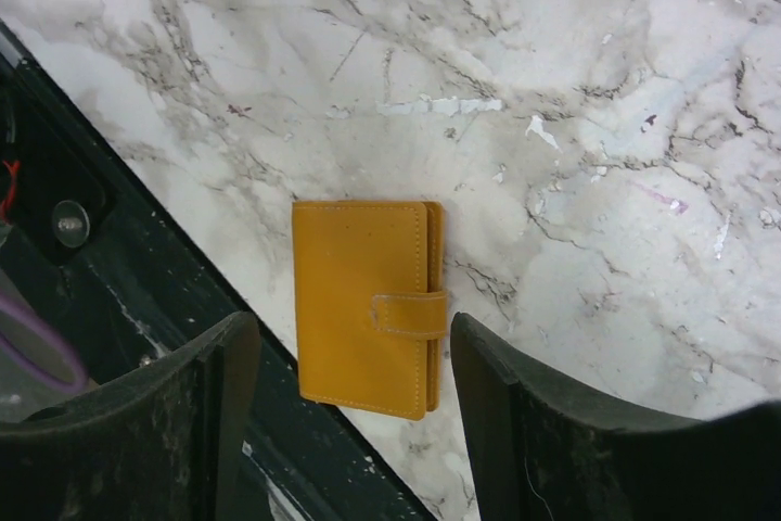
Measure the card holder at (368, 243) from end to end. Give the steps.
Actual size: about 10.3 cm
Opposite edges: (367, 202), (372, 411)
Apparent size = sqrt((372 - 367)^2 + (411 - 202)^2) = 209 px
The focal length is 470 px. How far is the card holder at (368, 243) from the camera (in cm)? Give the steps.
Depth = focal length * actual size / apparent size = 470 * 10.3 / 209 = 23.2 cm
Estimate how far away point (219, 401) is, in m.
0.11
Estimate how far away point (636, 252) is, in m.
0.21
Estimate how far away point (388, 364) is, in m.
0.23
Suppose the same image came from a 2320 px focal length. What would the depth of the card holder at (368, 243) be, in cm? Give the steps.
Depth = focal length * actual size / apparent size = 2320 * 10.3 / 209 = 114.3 cm
